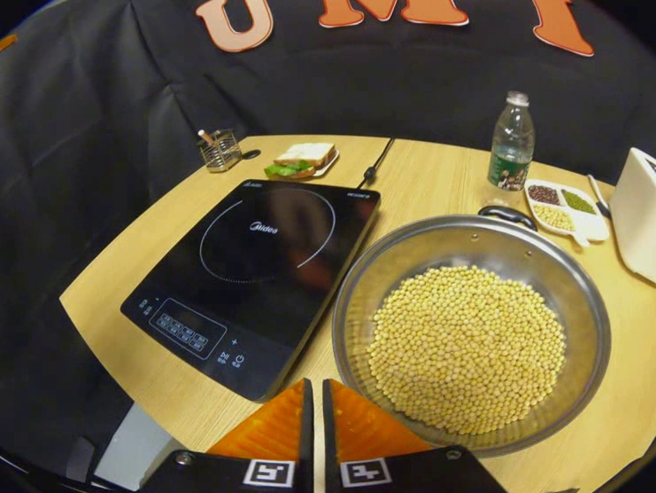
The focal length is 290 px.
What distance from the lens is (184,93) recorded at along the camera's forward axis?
2.276 ft

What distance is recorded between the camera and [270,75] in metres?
0.665

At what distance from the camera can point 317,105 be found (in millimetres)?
741

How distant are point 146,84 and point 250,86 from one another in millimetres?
348

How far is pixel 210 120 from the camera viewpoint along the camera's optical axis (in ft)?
2.541

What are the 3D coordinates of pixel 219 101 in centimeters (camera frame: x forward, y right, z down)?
(72.6, -30.5, -49.9)

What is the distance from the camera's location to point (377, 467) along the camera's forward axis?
0.175 feet

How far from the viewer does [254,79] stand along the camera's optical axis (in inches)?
26.47

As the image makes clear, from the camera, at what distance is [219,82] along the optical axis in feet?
2.209

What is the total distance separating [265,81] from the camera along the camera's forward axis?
67.8cm

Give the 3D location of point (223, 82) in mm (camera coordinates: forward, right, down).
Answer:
(677, -280, -544)
